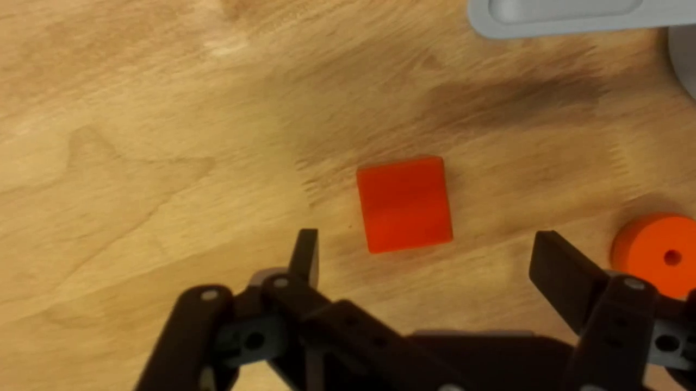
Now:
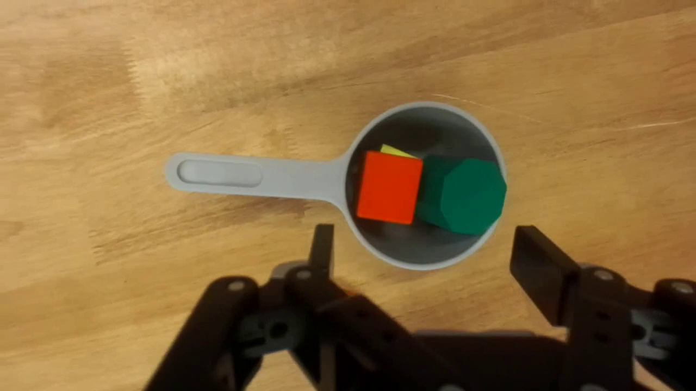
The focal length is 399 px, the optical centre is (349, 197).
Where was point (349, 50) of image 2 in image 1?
out of view
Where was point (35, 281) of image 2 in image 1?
[236, 235]
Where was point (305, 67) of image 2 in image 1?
out of view
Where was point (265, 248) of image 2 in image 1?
[541, 162]
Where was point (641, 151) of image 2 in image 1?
out of view
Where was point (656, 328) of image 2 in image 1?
on the gripper
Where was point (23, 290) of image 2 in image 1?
[223, 249]
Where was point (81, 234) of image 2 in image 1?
[288, 166]
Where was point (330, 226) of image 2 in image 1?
on the gripper
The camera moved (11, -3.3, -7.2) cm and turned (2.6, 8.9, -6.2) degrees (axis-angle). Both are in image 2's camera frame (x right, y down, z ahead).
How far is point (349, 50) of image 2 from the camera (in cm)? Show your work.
In image 1: out of view, so can't triangulate
Estimated depth ≈ 25.0 cm
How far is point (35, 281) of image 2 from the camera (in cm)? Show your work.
In image 1: (236, 235)
Lens distortion: small
With the camera's turn undone = (236, 235) rotated by (-2.6, -8.9, 6.2) degrees = (160, 239)
Disparity in x = 160 - 35 = 125 px
Pixels from centre = 160 - 349 = -189 px
Depth = (focal length × move right - pixels from centre × move ahead) / disparity = (399 × 11 - (-189) × (-7.2)) / 125 = (4389 - 1360.8) / 125 = 3028.2 / 125 = 24.2 cm
